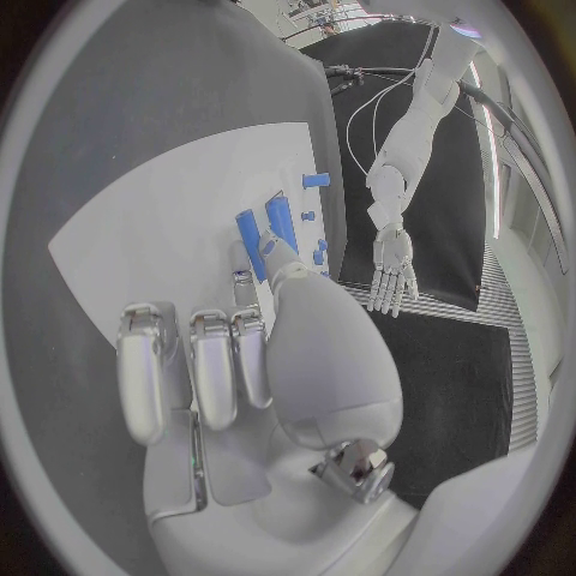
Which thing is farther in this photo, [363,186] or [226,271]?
[363,186]

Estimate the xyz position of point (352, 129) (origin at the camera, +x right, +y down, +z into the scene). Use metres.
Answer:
(0.342, -0.626, 0.609)

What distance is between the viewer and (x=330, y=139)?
0.449 metres

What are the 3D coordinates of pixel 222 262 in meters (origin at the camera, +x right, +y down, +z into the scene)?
(-0.053, -0.017, 0.136)

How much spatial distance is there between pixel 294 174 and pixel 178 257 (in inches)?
8.15

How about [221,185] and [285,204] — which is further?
[285,204]

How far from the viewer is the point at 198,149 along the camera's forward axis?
0.104 metres

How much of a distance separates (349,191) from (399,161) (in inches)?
21.35

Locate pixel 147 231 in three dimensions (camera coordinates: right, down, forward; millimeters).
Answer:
(-88, -29, 80)

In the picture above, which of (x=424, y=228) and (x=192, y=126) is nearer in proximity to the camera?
(x=192, y=126)

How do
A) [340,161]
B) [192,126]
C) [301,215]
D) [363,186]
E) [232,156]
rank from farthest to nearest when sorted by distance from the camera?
[363,186] > [340,161] > [301,215] > [232,156] > [192,126]

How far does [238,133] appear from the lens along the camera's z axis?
13.7 centimetres

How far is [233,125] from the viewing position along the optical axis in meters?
0.130

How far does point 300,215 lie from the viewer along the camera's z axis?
257 millimetres

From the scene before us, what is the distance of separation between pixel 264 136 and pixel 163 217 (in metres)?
0.152

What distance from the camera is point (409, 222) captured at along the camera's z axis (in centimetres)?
71.9

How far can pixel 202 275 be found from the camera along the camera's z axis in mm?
120

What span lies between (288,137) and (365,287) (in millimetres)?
1017

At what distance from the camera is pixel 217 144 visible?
0.390 feet

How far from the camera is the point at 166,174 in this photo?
8.6cm

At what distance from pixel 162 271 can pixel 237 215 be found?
78 millimetres

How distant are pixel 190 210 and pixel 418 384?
1041 mm

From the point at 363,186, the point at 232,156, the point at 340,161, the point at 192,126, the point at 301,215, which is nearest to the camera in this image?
the point at 192,126
